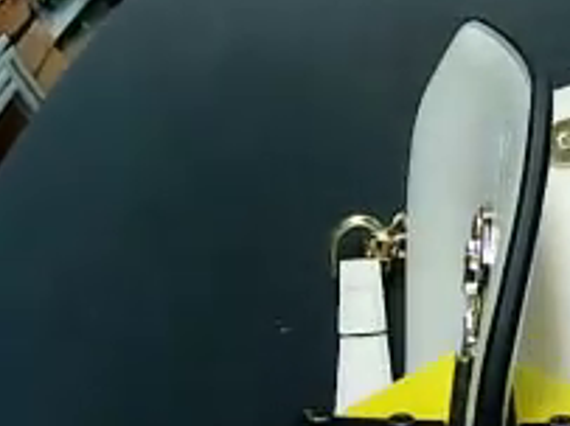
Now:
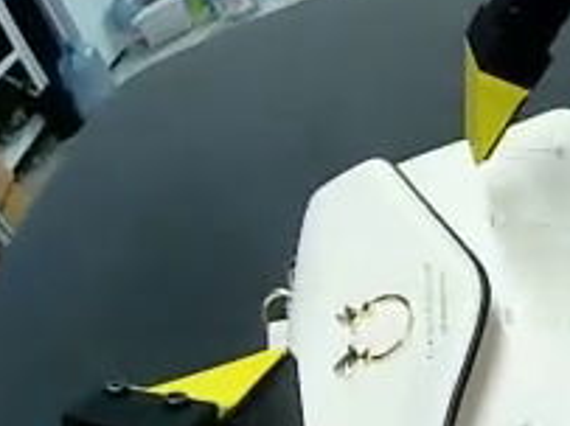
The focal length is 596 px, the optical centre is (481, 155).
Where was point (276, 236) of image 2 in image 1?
[373, 130]
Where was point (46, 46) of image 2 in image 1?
out of view
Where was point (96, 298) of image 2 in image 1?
[127, 189]
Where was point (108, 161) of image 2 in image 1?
[158, 22]
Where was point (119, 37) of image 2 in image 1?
out of view
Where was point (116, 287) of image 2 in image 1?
[153, 177]
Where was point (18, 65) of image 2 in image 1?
out of view
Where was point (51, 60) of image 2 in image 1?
out of view
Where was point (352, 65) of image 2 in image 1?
out of view
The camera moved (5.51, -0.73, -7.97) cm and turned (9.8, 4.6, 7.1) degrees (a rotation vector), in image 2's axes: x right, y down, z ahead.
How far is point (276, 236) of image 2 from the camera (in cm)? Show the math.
Same point in image 1: (373, 130)
Lens distortion: too large to triangulate
Depth ≈ 34.9 cm
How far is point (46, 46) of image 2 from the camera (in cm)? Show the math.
Same point in image 1: out of view, so can't triangulate
Depth ≈ 328.7 cm
